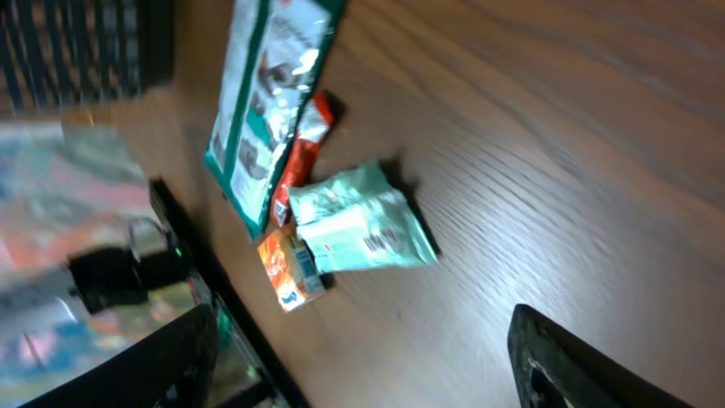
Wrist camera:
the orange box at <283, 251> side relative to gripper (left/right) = left
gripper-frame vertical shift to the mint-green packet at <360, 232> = down by 5.3 cm
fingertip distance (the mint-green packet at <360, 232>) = 16.0 cm
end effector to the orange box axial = 21.9 cm
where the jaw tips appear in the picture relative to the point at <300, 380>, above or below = above
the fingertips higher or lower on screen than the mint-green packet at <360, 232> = lower
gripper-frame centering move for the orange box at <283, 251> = left by 7.1 cm / down by 11.1 cm
